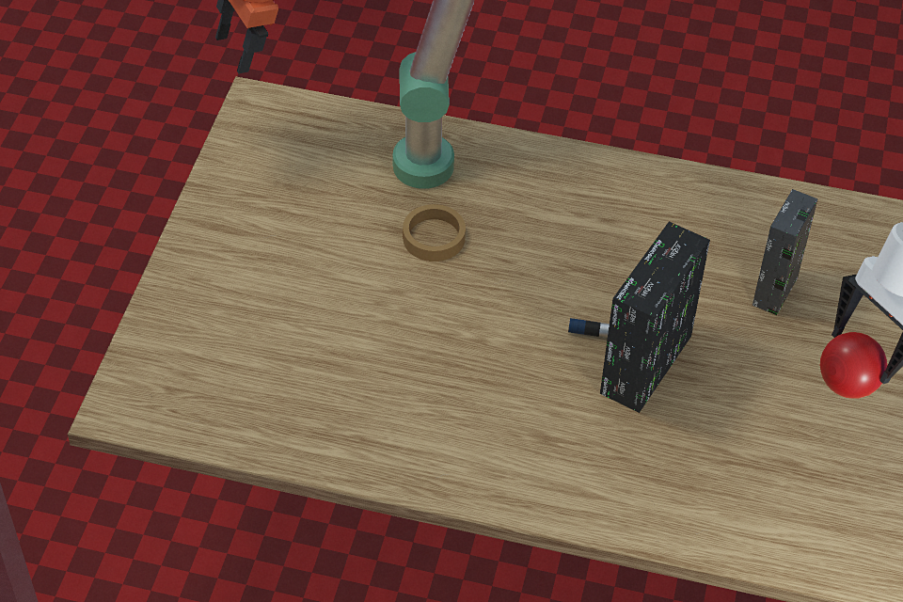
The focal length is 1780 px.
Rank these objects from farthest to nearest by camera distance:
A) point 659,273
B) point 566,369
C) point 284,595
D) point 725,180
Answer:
point 284,595 > point 725,180 > point 566,369 > point 659,273

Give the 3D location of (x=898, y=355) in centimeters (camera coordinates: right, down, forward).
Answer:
(51.7, 6.2, 206.0)

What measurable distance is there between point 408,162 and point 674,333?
1.745 ft

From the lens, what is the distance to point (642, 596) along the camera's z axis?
132.75 inches

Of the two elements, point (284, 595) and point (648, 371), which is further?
point (284, 595)

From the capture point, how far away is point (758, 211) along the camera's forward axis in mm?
2744

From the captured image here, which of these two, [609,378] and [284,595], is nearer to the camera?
[609,378]

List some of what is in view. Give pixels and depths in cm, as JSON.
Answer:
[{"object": "battery", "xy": [588, 327], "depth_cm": 256.7}]

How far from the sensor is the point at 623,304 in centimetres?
234.9

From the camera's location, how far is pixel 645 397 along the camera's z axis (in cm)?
248.8

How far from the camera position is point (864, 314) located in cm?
261.6

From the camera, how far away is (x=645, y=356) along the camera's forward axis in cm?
239.8

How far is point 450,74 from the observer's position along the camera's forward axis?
4276 millimetres

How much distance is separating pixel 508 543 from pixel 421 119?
1.09 meters

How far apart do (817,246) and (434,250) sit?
583 millimetres

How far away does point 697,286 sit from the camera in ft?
8.12

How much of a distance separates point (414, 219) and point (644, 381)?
1.557ft

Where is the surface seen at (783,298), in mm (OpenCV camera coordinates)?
(484, -3, 2602)
